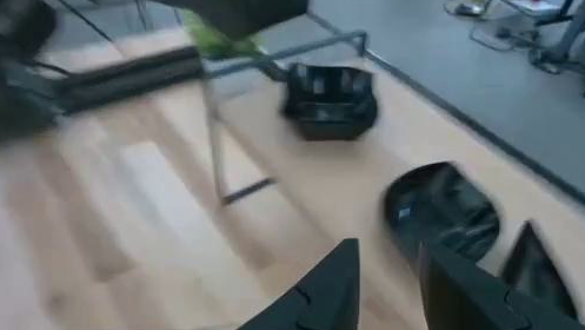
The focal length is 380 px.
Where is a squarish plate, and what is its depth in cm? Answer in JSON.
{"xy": [331, 98], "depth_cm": 36.2}
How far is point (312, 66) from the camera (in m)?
0.373
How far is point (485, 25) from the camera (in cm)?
291.8
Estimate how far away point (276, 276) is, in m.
0.423
